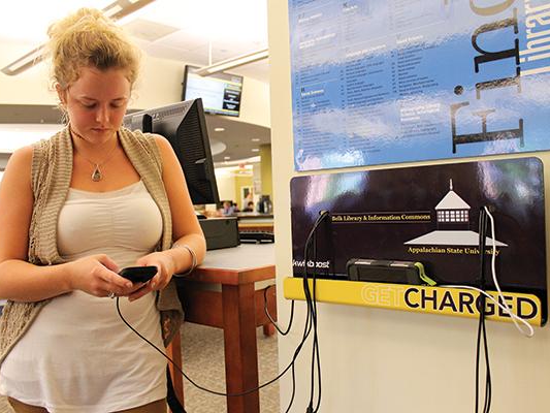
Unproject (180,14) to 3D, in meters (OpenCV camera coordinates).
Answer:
(-1.00, -2.02, 4.99)

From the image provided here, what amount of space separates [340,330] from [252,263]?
336mm

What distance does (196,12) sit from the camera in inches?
195

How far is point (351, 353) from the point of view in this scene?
3.23ft

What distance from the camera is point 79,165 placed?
42.8 inches

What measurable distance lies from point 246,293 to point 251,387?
24 centimetres

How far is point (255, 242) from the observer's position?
186 cm

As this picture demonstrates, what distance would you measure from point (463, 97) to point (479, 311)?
0.35 metres

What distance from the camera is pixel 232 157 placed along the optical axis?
13700 mm

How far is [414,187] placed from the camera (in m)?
0.82

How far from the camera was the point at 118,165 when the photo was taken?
1126 millimetres

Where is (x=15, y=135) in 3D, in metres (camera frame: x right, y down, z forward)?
(-5.51, -1.50, 9.98)

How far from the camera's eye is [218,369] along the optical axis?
2761 millimetres

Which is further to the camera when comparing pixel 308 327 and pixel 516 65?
pixel 308 327

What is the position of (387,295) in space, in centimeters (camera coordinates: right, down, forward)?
(20, 16, 84)

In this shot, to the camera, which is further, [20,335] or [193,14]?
[193,14]

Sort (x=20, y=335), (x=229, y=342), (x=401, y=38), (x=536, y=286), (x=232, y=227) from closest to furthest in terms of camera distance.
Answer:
(x=536, y=286) < (x=401, y=38) < (x=20, y=335) < (x=229, y=342) < (x=232, y=227)

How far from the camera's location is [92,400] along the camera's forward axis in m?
1.02

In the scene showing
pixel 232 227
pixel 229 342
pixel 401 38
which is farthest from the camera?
pixel 232 227

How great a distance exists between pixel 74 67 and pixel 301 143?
50cm

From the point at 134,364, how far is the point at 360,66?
79cm

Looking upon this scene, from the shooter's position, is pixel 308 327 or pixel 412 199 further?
pixel 308 327

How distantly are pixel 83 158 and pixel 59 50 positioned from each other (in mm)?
241
